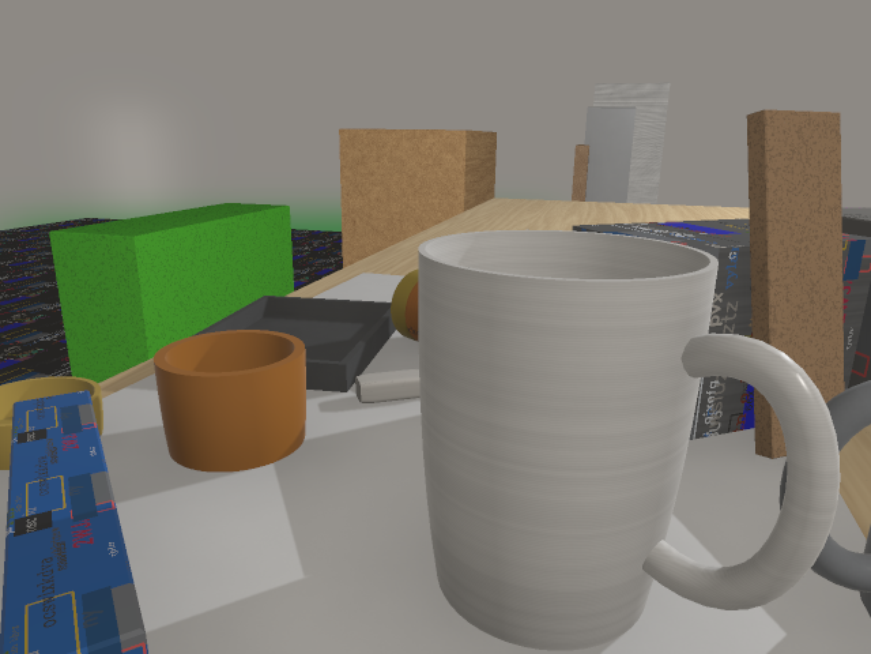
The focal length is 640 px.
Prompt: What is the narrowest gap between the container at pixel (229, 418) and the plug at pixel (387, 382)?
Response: 3.4 cm

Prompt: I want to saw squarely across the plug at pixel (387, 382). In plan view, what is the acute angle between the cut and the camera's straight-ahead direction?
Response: 18 degrees

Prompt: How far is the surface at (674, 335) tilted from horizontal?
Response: 90 degrees

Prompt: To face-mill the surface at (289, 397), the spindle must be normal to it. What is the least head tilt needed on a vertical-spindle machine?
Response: 88 degrees

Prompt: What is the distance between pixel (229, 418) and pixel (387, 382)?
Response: 9.5 cm

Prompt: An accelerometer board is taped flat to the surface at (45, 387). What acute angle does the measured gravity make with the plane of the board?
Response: 2 degrees

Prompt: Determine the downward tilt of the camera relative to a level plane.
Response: 17 degrees

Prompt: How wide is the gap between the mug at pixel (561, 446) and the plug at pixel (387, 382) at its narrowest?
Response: 11.0 cm

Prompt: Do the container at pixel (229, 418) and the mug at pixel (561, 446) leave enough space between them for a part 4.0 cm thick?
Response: Yes

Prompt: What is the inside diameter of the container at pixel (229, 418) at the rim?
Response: 5.4 cm

